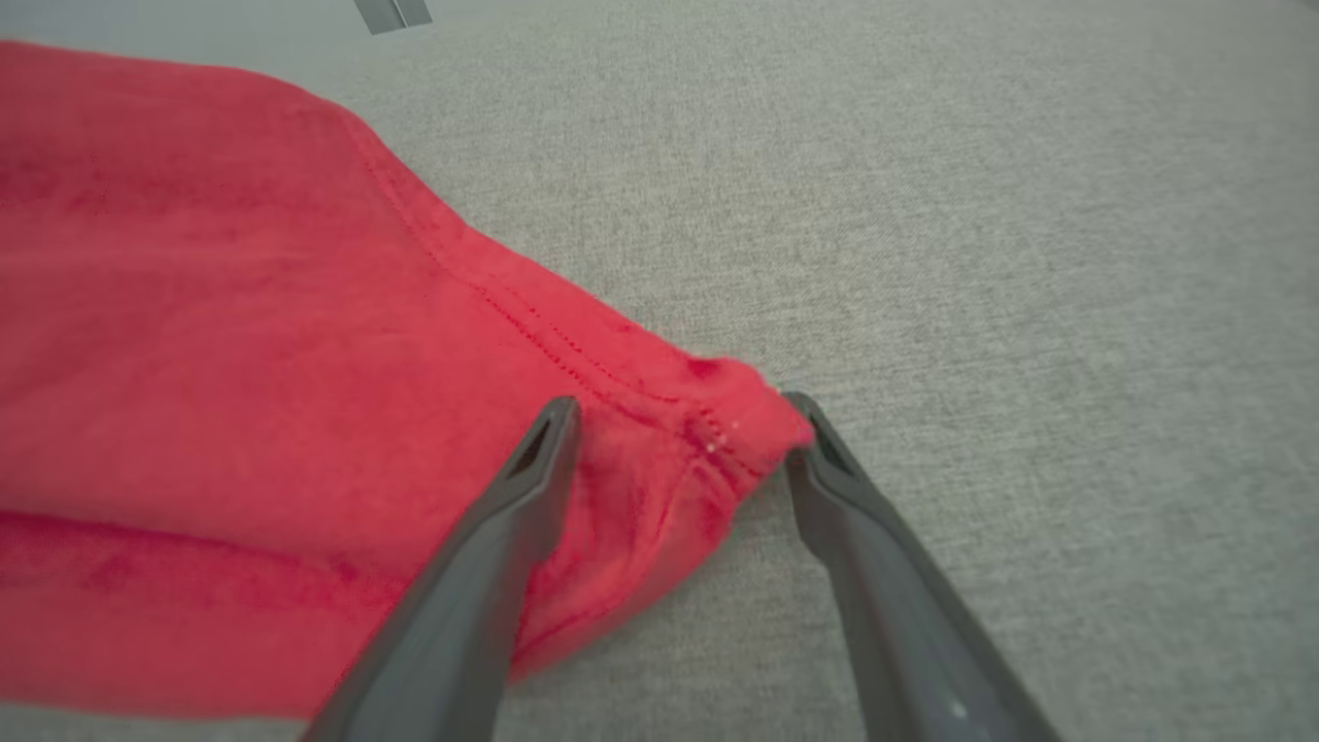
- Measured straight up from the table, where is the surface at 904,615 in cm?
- 2.3 centimetres
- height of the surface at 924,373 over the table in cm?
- 0.0 centimetres
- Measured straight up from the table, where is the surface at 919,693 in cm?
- 2.6 centimetres
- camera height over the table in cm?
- 9.5 centimetres
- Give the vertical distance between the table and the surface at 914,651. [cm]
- 2.5 centimetres
